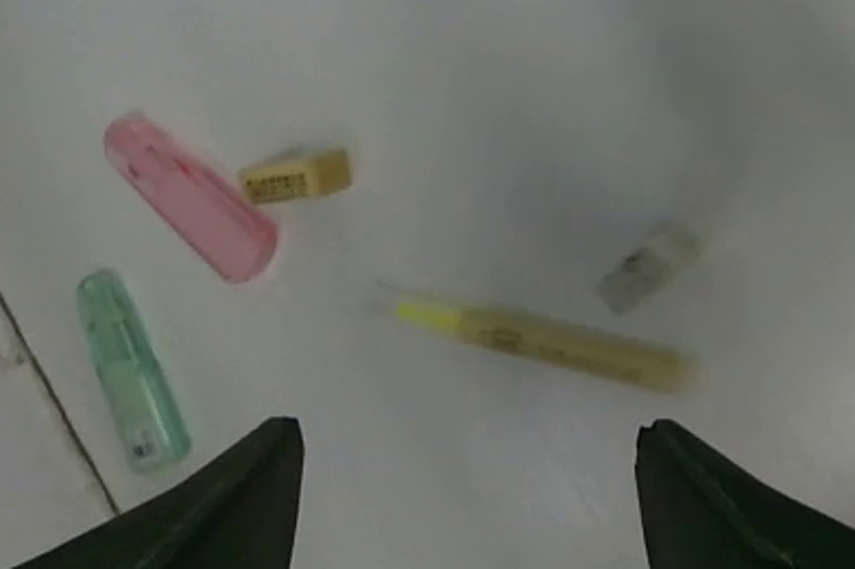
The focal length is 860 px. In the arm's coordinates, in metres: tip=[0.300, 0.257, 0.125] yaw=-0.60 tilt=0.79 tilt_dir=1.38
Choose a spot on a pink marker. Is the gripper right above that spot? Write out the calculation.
Pink marker: pixel (210, 212)
Going straight down, the gripper lands at: (637, 315)
Gap right in the picture ≈ -0.159 m
Gap up in the picture ≈ 0.033 m
Picture right, in the arm's axes = (cos(yaw), sin(yaw)) = (cos(-0.60), sin(-0.60)) = (0.825, -0.565)
Picture up, in the arm's axes = (-sin(yaw), cos(yaw)) = (0.565, 0.825)
Move = gap right × picture right + gap up × picture up = -0.159 × (0.825, -0.565) + 0.033 × (0.565, 0.825) = (-0.113, 0.117) m
Goal = tip + move = (0.300, 0.257) + (-0.113, 0.117) = (0.187, 0.374) m
Distance to move = √((-0.113)² + 0.117²) = 0.163 m
Lined up (within 0.02 m)? 0.163 ≥ 0.02, so no
